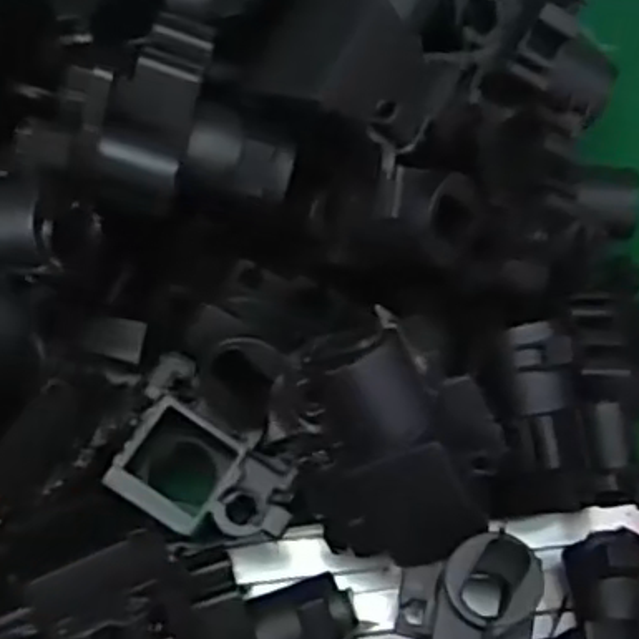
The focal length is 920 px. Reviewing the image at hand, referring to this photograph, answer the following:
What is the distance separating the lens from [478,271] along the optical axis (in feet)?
1.014

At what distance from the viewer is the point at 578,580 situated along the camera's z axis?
0.319 metres

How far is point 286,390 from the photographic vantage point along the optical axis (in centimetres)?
29.6

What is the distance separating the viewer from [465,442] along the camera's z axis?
301mm

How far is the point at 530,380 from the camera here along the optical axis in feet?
1.083

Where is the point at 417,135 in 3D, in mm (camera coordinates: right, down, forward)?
(30, -54, 285)

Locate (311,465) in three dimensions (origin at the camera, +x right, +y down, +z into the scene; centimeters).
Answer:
(-0.3, 4.9, 30.4)

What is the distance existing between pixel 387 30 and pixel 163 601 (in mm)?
184

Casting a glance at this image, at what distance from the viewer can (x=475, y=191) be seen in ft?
1.023

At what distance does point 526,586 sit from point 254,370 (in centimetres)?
10.8

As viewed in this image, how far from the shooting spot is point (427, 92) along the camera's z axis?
0.288 meters

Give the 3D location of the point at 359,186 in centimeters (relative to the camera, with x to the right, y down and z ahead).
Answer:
(1.3, -4.2, 30.8)

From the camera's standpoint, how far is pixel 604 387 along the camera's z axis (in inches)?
13.17

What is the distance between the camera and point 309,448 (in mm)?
304
